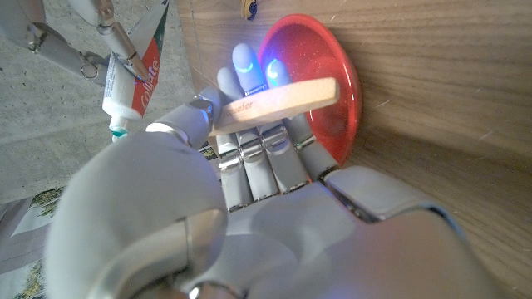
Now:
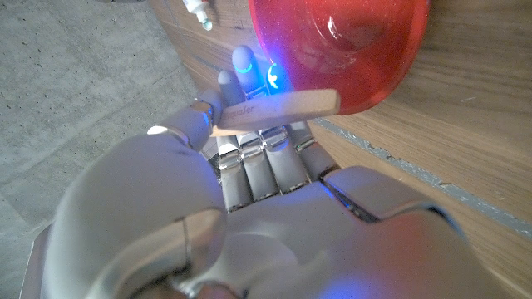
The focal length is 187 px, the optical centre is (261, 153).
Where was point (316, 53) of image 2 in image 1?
hidden
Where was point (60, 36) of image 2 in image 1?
[103, 48]
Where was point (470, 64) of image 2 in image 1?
[397, 171]
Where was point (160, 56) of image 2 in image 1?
[179, 90]
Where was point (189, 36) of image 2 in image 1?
[209, 84]
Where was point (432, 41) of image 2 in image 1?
[374, 146]
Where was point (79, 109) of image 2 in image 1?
[86, 107]
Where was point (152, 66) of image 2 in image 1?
[169, 96]
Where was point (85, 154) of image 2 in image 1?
[68, 148]
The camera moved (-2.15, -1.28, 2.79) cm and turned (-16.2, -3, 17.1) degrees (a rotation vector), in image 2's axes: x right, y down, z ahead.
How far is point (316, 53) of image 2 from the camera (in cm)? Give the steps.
In image 1: hidden, so can't triangulate
Depth ≈ 21.6 cm
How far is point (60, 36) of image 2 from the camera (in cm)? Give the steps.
In image 1: (103, 48)
Lens distortion: small, but non-square pixels can throw off triangulation
Depth ≈ 60.9 cm
